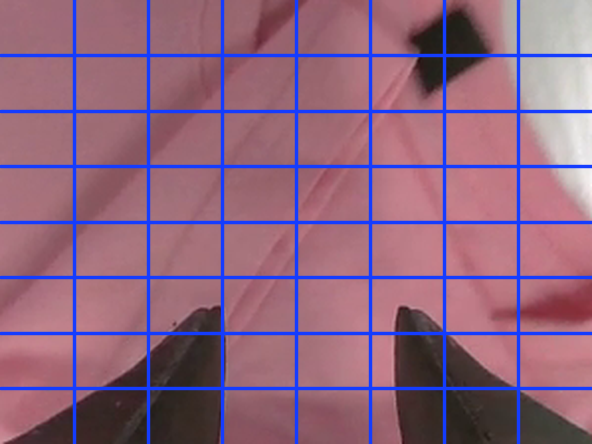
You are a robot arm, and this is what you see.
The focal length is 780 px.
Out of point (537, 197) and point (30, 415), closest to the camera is point (537, 197).
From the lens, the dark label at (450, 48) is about 8.3 in away.
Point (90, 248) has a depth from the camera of 9.9 in.
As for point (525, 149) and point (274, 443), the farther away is point (274, 443).
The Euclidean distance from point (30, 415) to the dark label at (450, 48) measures 7.6 in.
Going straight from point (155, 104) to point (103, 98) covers 0.6 in.
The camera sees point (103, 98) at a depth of 9.2 in.
